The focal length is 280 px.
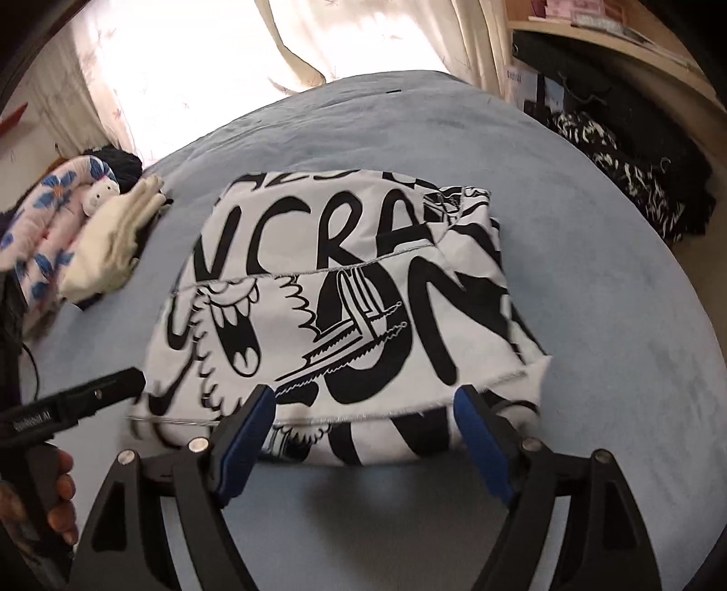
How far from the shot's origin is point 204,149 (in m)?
0.70

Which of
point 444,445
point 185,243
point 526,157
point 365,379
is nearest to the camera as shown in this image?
point 444,445

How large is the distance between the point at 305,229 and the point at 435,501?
0.20 metres

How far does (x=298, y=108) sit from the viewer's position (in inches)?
25.94

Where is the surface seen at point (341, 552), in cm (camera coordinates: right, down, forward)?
(-1.4, 14.4, 12.1)

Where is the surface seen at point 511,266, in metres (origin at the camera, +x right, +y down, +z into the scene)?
(0.126, -0.040, 0.213)

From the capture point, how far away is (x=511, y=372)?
0.376 ft

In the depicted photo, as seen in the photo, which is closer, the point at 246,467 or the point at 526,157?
the point at 246,467

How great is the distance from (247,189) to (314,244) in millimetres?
115

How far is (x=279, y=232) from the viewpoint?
0.20m

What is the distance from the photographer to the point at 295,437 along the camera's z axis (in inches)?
4.92

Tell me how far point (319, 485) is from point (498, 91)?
133.4cm

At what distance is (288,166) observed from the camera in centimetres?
42.0

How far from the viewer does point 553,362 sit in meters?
0.16

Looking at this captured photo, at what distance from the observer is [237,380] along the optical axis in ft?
0.51

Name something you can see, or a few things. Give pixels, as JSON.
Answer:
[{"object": "floral pink cloth", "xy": [50, 218]}]

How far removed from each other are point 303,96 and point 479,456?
1.10 meters

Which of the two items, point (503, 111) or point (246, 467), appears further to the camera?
point (503, 111)
